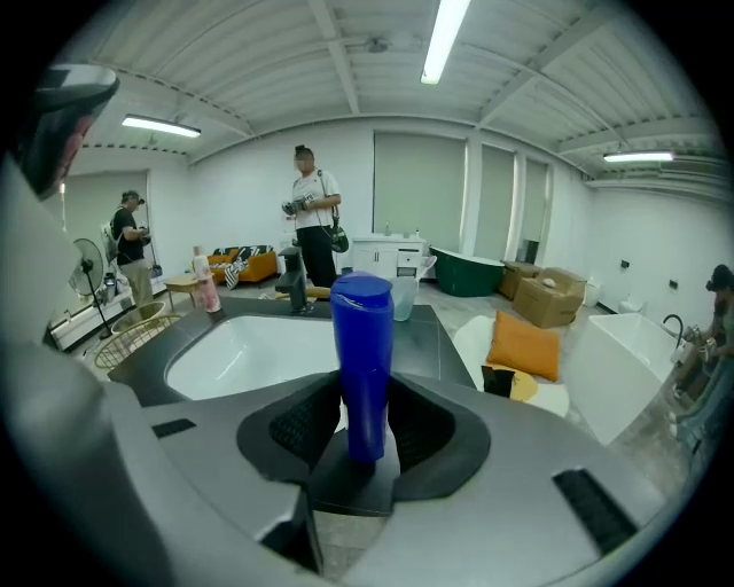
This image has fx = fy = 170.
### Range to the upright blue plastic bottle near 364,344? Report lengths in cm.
It's roughly 8.3 cm from the lens.

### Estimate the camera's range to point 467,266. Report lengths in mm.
Close to 2121 mm.

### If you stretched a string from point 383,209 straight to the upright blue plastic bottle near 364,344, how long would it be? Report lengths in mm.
approx 2901 mm

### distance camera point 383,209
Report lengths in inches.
The camera is 104.2 in from point 383,209.

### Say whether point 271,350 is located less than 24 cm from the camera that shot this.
no

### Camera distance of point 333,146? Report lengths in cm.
It's 227.6 cm away.

